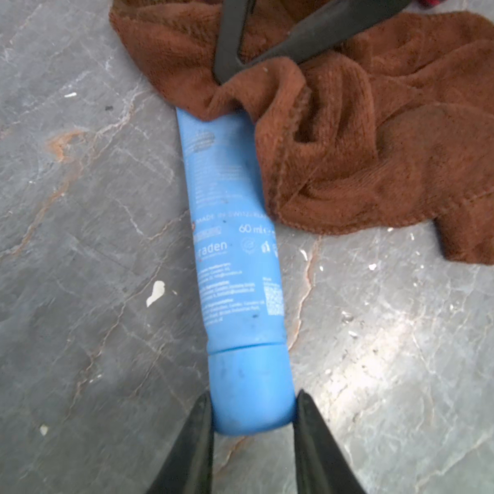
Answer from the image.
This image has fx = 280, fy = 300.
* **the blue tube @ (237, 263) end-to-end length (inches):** 4.5
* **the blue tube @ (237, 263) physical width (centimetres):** 3.0
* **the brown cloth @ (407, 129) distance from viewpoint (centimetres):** 14.1
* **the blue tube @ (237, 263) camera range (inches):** 3.8
